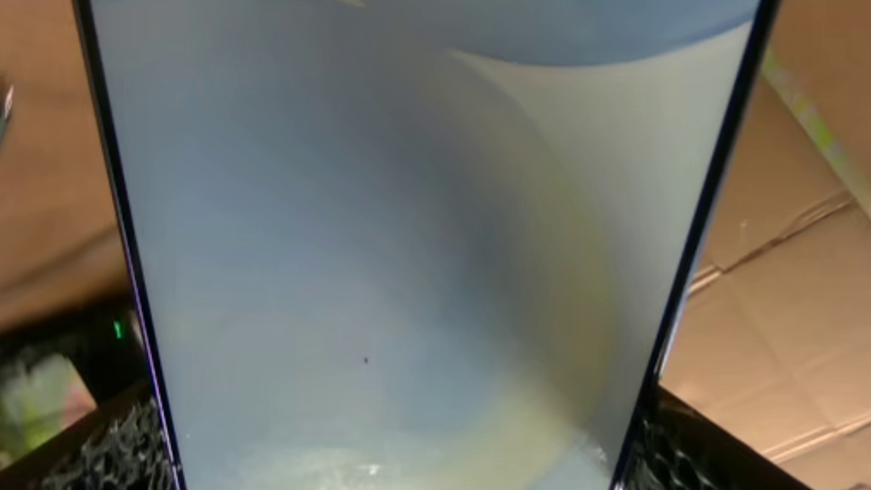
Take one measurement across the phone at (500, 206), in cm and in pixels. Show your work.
Physical span ~ 7.4 cm
Edges: (118, 206), (711, 206)
Span in pixels = 711 - 118 = 593 px
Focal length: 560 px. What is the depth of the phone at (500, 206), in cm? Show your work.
Depth = focal length * physical span / span in pixels = 560 * 7.4 / 593 = 7.0 cm
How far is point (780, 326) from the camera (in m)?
0.867
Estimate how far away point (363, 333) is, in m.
0.078
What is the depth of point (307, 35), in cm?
6.2
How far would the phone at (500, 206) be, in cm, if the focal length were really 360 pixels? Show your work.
Depth = focal length * physical span / span in pixels = 360 * 7.4 / 593 = 4.5 cm
